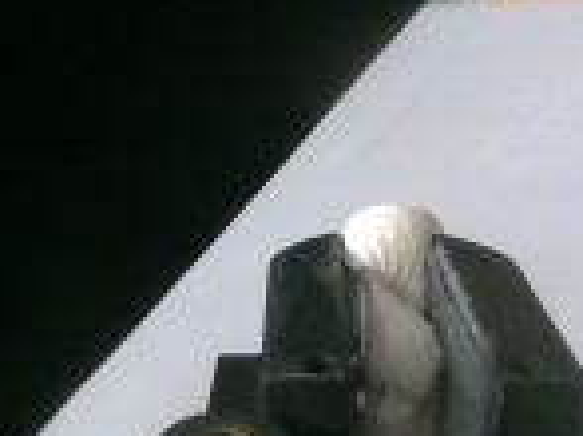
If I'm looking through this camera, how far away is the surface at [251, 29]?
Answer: 40.7 in
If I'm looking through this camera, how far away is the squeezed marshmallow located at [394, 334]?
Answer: 3.8 in
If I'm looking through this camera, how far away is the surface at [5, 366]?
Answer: 41.0 in
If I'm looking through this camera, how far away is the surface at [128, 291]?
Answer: 41.6 in
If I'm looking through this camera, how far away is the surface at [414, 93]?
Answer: 20.2 in
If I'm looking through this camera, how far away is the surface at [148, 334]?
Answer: 20.4 in
